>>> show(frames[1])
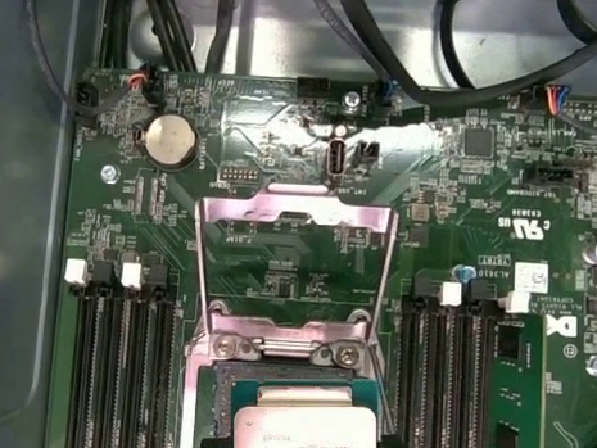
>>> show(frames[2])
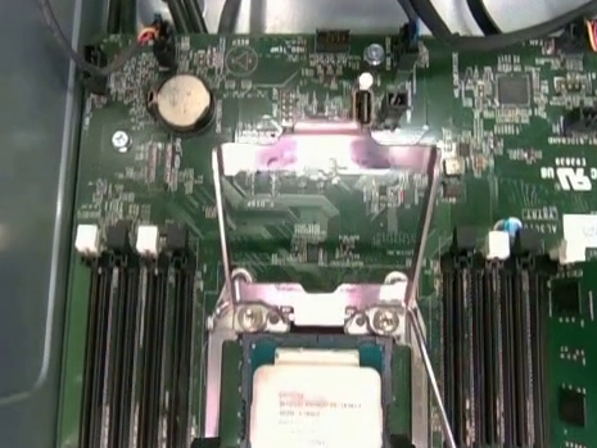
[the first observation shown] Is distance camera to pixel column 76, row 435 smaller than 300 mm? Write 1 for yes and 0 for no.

1

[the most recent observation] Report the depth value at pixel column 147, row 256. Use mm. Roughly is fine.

169 mm

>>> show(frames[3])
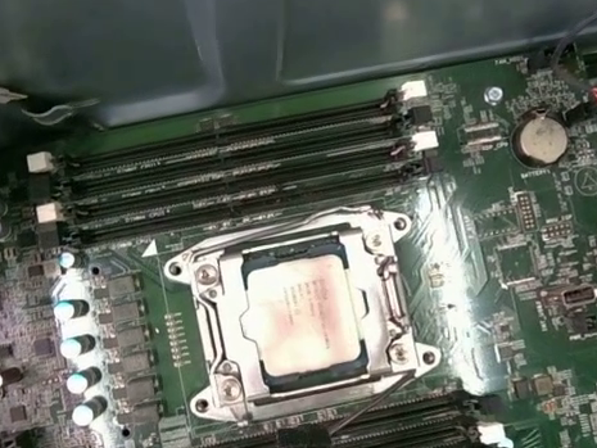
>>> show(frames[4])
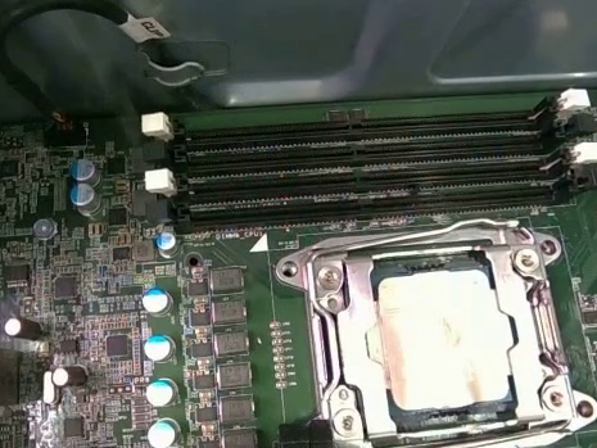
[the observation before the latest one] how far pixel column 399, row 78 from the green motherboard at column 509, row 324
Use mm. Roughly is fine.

113 mm

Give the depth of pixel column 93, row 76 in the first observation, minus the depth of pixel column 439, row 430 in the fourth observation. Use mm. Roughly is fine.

49 mm

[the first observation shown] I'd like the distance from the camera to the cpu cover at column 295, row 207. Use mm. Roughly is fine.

149 mm

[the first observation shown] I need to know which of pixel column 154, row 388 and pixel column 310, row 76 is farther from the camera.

pixel column 310, row 76

